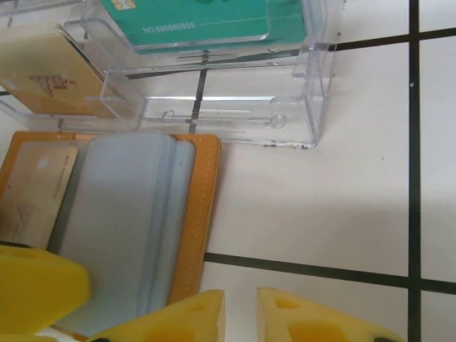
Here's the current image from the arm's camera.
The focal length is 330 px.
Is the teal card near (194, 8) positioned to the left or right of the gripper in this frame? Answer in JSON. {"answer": "left"}
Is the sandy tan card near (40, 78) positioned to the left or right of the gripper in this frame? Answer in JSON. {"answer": "left"}
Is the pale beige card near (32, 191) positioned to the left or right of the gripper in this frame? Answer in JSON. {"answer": "left"}
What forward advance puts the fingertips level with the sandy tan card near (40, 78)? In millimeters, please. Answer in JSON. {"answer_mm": 108}
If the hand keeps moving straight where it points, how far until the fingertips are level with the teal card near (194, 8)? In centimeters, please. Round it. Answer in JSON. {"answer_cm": 8}
